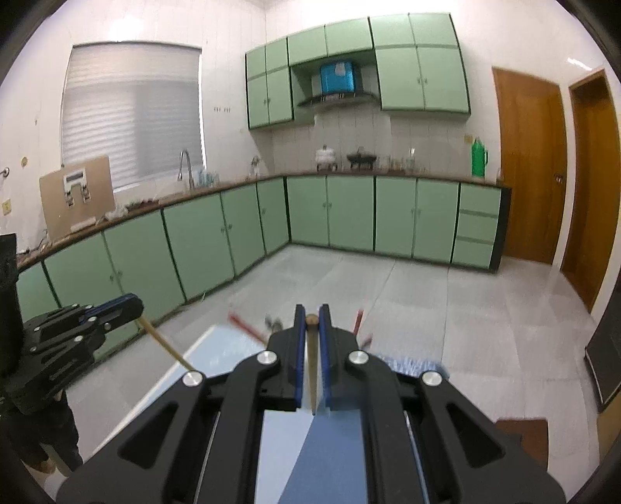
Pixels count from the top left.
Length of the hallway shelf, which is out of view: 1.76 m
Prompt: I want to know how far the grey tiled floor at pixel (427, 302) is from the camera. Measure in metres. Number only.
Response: 1.48

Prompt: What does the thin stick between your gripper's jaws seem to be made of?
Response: Light-coloured wood

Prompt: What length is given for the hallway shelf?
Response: The hallway shelf is given as 1.76 m long.

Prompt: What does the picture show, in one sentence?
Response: It shows a kitchen with green cabinets and a pale tiled floor, seen from behind a black gripper with a wooden stick between its jaws.

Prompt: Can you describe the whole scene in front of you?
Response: I'm looking into a kitchen with green cabinets along two walls, a window with closed blinds on the left and brown doors on the right. The floor is pale and tiled, and a blue and white surface lies low in the middle. My black gripper is in the foreground around a thin wooden stick, and another black gripper on the left also has a wooden stick.

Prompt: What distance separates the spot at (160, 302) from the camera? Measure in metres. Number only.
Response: 1.38

